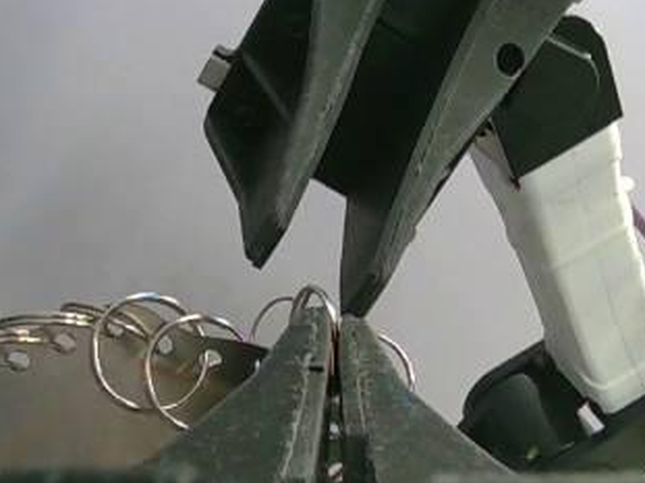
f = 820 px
What's the distance to point (x=376, y=237) from the camera position, in cm? Answer: 18.6 centimetres.
What's the distance from my viewpoint to point (x=361, y=278), in cm? Answer: 18.1 centimetres.
Who's closer to the camera, point (x=260, y=61) or point (x=633, y=419)? Answer: Point (x=260, y=61).
Measure the straight-line distance from point (x=590, y=65) to point (x=471, y=324). In cm, please. Answer: 50.9 centimetres.
